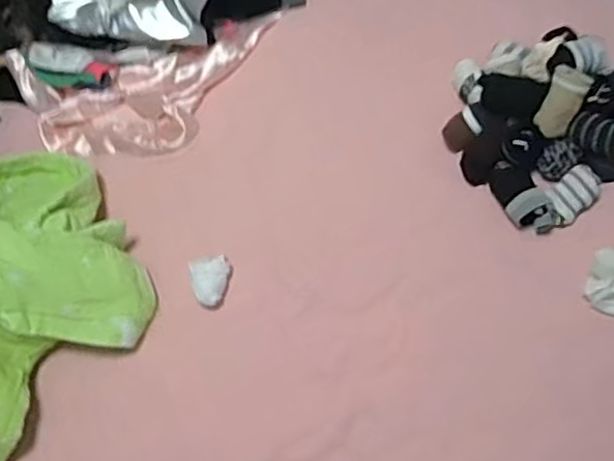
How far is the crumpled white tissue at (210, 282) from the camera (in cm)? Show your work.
Edge pixels: (210, 257), (210, 309)
Physical span ≈ 8.2 cm
Span in the image = 309 − 257 = 52 px
Focal length ≈ 650 px
Distance = focal length × physical span / span in the image = 650 × 8.2 / 52 = 102.5 cm
